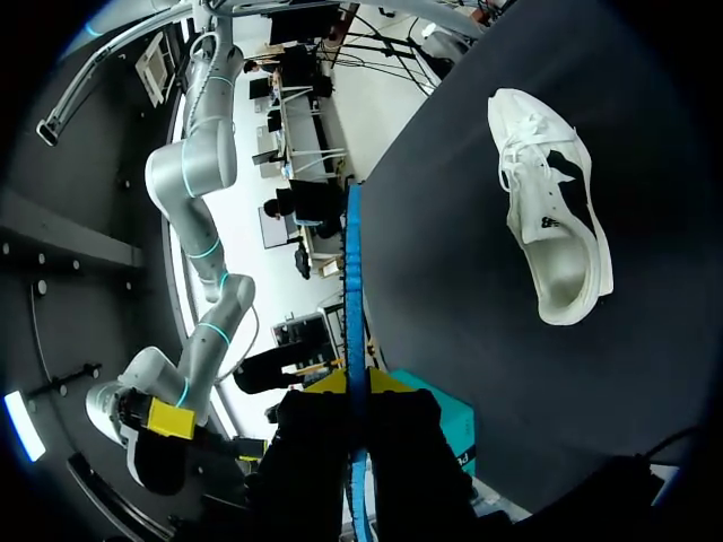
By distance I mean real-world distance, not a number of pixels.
Going straight from pixel 290,114 to pixel 175,168 covers 4.10 meters.
For pixel 219,429 versus pixel 520,429, closer to the camera is pixel 520,429.
For pixel 290,114 versus pixel 303,218, closer to the camera is pixel 303,218.
A string stretched from pixel 418,341 to pixel 520,429 would measure 0.40 meters.
Relative to the camera, pixel 175,168 sits at a depth of 0.29 meters.
